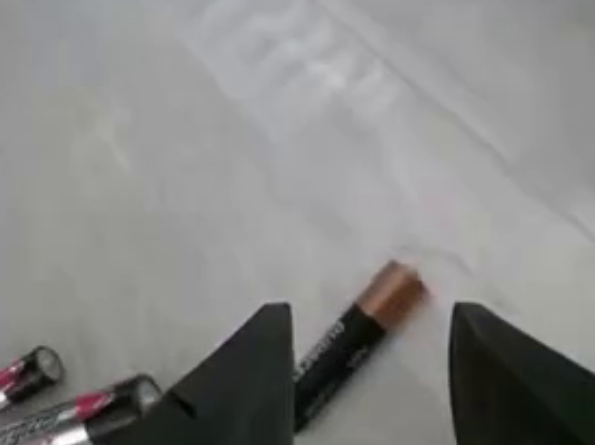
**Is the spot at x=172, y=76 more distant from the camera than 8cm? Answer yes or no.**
Yes.

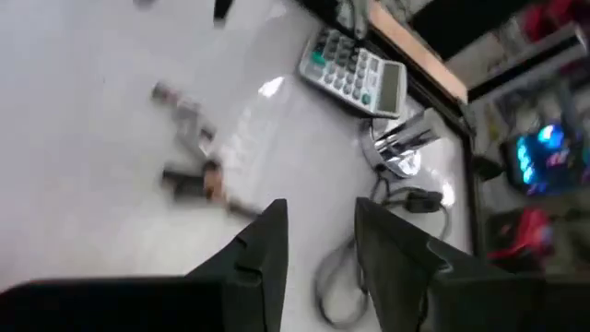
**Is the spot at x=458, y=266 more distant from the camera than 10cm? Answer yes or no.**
No.

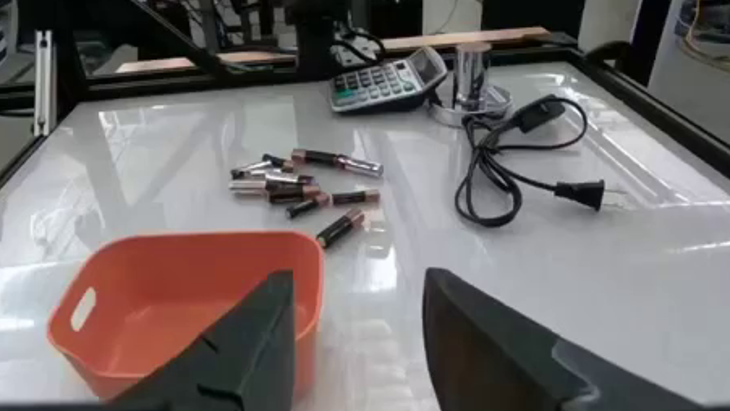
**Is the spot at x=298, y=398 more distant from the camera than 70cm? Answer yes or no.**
No.

